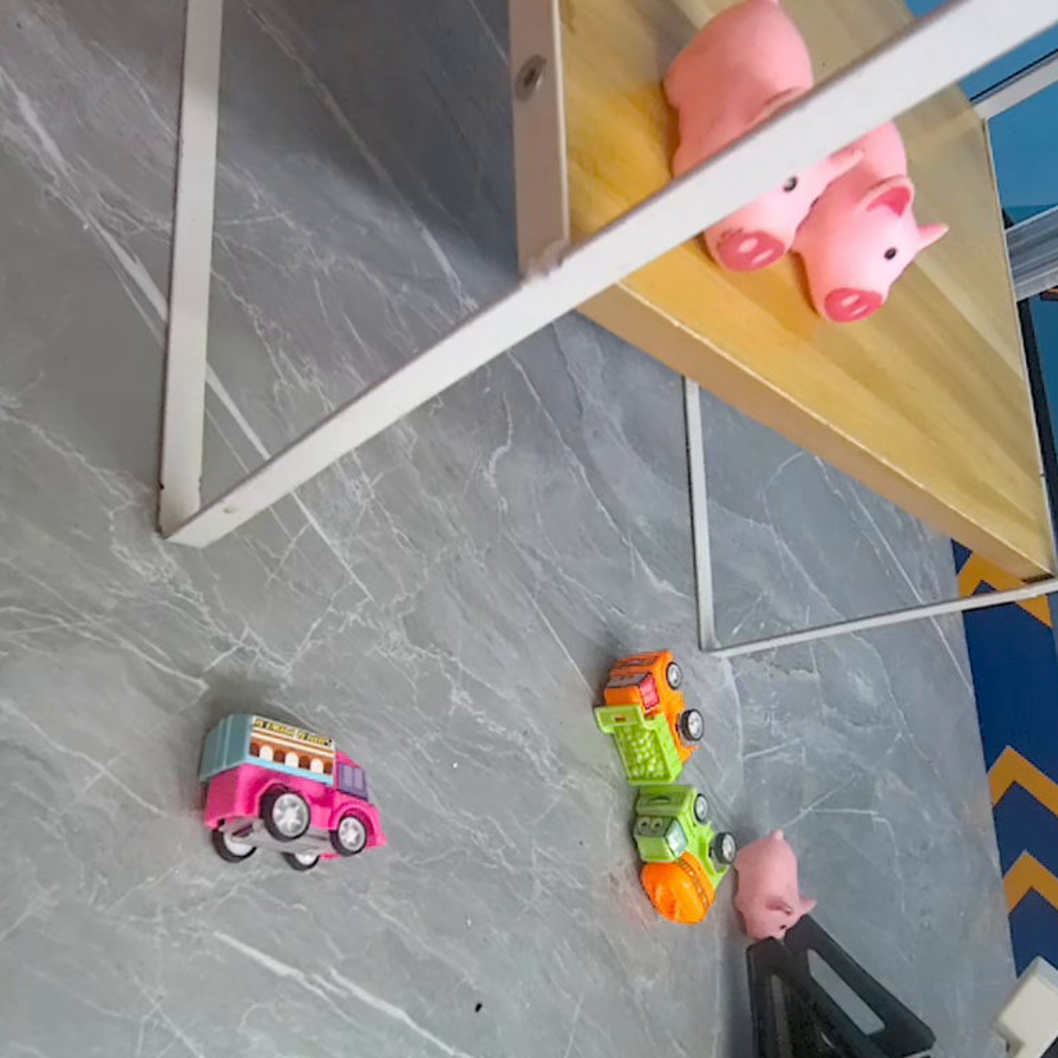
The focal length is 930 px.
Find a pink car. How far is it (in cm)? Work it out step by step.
Location: (280, 787)
Edge pixels: (205, 783), (374, 805)
Apparent size = √((374 − 205)² + (805 − 783)²) = 170 px
Real size ≈ 4.7 cm
Distance from the camera = focal length × real size ÷ apparent size = 930 × 4.7 ÷ 170 = 25.7 cm
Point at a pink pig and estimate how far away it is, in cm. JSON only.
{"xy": [862, 238], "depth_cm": 21.9}
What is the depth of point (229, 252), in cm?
30.7
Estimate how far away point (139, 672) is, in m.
0.261
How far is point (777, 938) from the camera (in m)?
0.445
